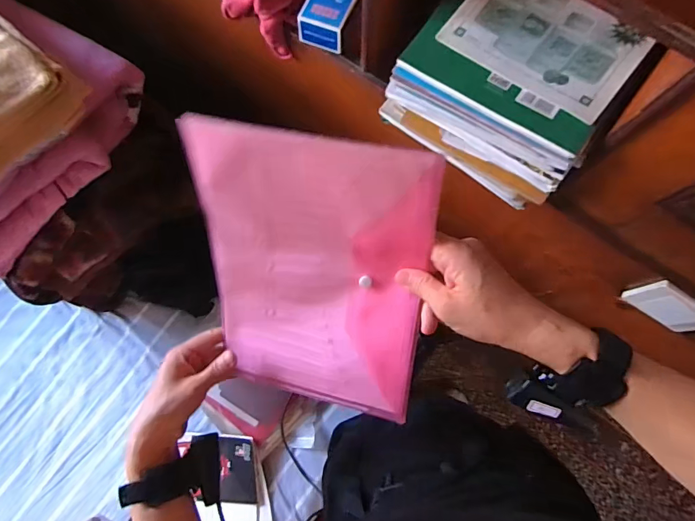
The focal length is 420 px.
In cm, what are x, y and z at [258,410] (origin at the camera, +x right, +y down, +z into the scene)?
(-19.7, 32.7, 89.7)

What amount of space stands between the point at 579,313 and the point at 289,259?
0.616 metres

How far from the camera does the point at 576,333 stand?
33.3cm

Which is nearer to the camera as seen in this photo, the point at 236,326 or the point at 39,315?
the point at 236,326

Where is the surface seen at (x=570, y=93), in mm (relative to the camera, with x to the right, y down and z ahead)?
(226, -171, 441)

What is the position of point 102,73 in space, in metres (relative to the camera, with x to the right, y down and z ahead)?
(-0.432, -0.328, 0.705)

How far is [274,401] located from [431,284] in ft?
2.128

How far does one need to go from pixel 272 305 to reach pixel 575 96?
381 millimetres

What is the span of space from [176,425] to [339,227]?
11.11 inches

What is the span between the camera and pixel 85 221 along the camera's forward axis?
2.682 ft

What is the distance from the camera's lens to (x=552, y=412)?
36.8 cm

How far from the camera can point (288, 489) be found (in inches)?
35.54

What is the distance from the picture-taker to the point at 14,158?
0.597 m

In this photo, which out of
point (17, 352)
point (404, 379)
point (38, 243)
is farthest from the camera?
point (17, 352)

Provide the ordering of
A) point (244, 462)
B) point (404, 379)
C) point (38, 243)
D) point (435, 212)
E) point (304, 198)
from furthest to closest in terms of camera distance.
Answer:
point (244, 462), point (38, 243), point (404, 379), point (304, 198), point (435, 212)

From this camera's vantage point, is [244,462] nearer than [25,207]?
No

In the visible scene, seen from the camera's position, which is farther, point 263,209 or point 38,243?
point 38,243

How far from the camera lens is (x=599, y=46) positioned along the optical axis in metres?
0.451

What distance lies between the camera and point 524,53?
45.3cm

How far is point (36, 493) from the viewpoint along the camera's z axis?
91.1 cm

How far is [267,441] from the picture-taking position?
2.921 feet

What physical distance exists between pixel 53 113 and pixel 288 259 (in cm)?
47.5

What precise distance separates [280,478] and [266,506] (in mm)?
62
